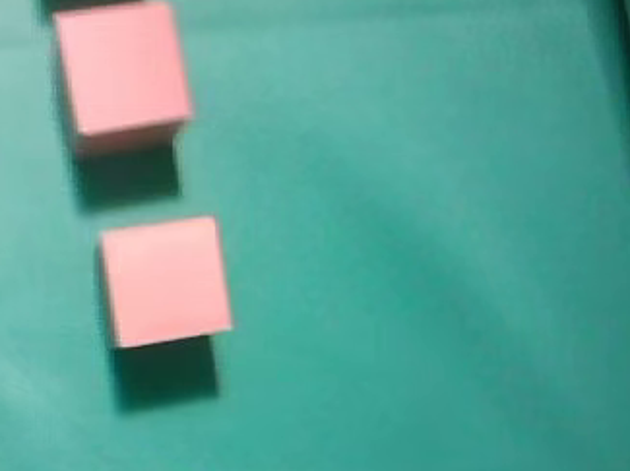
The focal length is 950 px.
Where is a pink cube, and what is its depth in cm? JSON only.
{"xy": [123, 59], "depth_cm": 25.2}
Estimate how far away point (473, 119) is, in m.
0.298
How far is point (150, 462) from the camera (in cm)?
27.6
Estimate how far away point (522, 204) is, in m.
0.300
